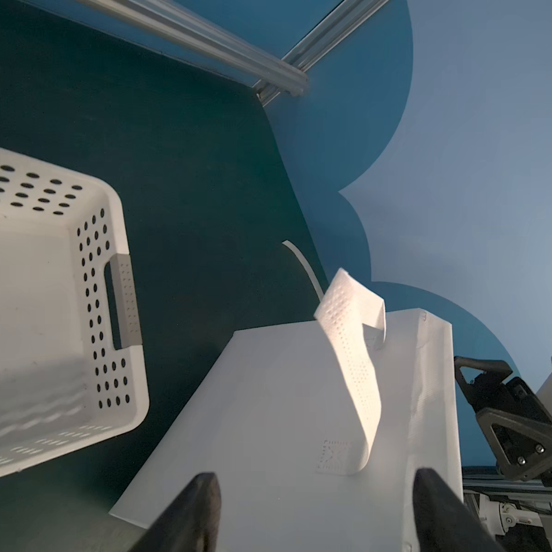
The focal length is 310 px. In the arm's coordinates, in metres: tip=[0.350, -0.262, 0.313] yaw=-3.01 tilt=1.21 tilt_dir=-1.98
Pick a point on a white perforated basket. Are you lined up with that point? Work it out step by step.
White perforated basket: pixel (13, 384)
Where the gripper would land, going straight down: (27, 464)
Error right in the image ≈ -0.029 m
Error up in the image ≈ 0.056 m
Image right, in the arm's axes = (cos(yaw), sin(yaw)) = (cos(-3.01), sin(-3.01)) = (-0.991, -0.131)
Image up, in the arm's axes = (-sin(yaw), cos(yaw)) = (0.131, -0.991)
Move = error right × image right + error up × image up = -0.029 × (-0.991, -0.131) + 0.056 × (0.131, -0.991) = (0.036, -0.052) m
Goal = tip + move = (0.350, -0.262) + (0.036, -0.052) = (0.386, -0.314) m
Distance to move = √(0.036² + (-0.052)²) = 0.063 m
Lined up (within 0.02 m)? 0.063 ≥ 0.02, so no
